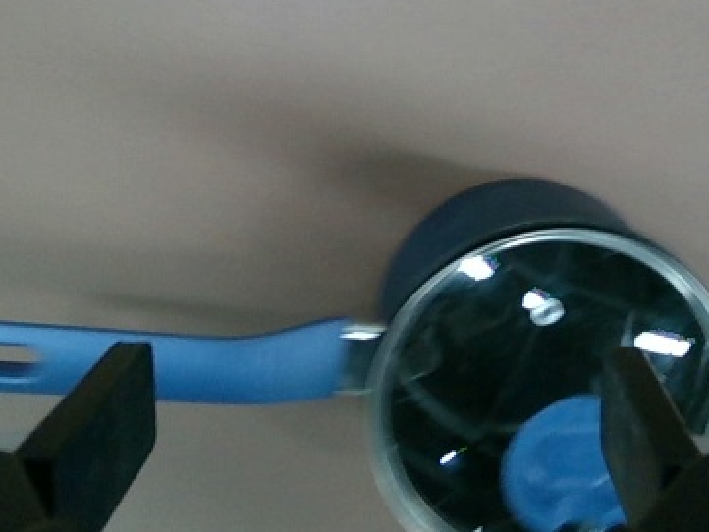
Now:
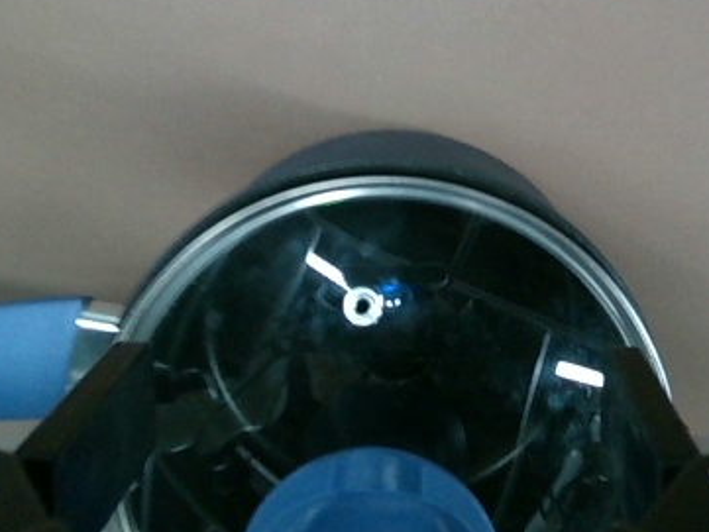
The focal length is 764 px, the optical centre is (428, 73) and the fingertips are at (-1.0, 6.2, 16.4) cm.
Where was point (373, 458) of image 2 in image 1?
[580, 401]
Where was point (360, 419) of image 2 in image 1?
[550, 383]
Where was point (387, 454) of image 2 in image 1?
[589, 398]
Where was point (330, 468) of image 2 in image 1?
[555, 410]
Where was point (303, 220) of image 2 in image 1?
[503, 259]
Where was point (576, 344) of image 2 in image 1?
[671, 327]
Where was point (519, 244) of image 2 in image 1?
[636, 266]
